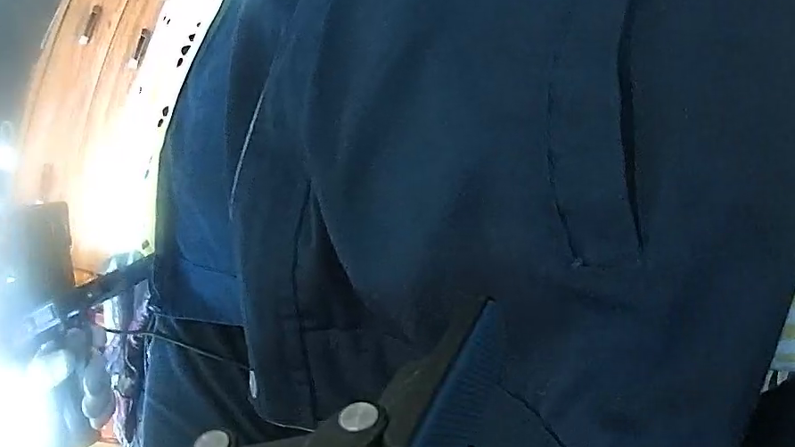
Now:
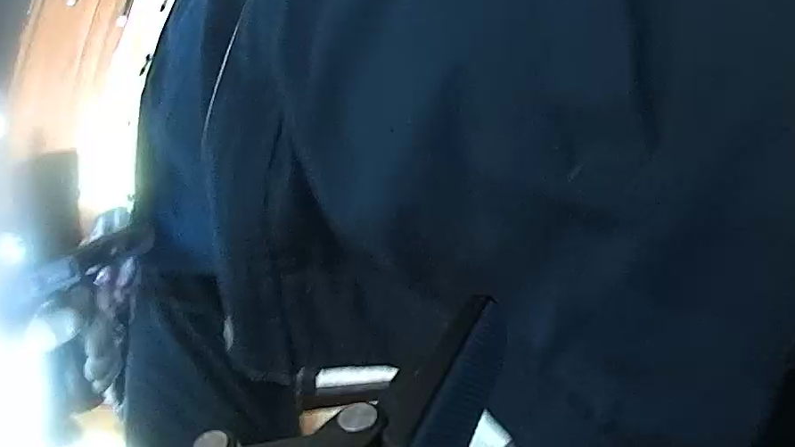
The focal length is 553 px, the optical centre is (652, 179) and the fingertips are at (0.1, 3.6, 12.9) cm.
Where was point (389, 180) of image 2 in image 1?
[412, 256]
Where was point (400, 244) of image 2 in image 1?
[422, 316]
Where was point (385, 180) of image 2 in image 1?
[408, 256]
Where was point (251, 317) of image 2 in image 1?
[276, 371]
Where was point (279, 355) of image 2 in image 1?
[302, 408]
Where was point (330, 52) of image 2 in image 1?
[357, 134]
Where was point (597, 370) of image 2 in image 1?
[596, 427]
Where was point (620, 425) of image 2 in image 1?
out of view
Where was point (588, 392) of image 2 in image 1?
[589, 446]
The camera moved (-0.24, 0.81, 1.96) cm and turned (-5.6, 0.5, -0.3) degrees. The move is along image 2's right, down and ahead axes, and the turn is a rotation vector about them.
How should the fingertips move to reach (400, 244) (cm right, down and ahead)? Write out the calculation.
In image 1: (422, 316)
Lens distortion: noticeable, but triangulation still works here
With the camera's turn undone = (422, 316) rotated by (5.6, -0.5, 0.3) degrees = (420, 259)
Parallax in x = 420 - 400 = 20 px
Pixels from centre = 420 - 652 = -232 px
Depth = (focal length · move right - pixels from centre · move ahead) / parallax = (553 · (-0.24) - (-232) · 1.96) / 20 = (-132.72 - (-454.72)) / 20 = 322 / 20 = 16.1 cm
Right of the camera ≈ -8.0 cm
Down from the camera ≈ 2.1 cm
From the fingertips = (right, down, depth) - fingertips = (-8.0, 2.1, 16.1) - (0.1, 3.6, 12.9) = (-8.1, -1.5, 3.2) cm
Between the fingers? no
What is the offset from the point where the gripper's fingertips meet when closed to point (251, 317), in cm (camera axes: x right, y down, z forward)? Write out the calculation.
In image 1: (276, 371)
Lens distortion: too large to triangulate
Depth ≈ 19.3 cm
Right of the camera ≈ -17.8 cm
Down from the camera ≈ 6.1 cm
From the fingertips = (right, down, depth) - fingertips = (-17.8, 6.1, 19.3) - (0.1, 3.6, 12.9) = (-17.9, 2.5, 6.4) cm
Between the fingers? no
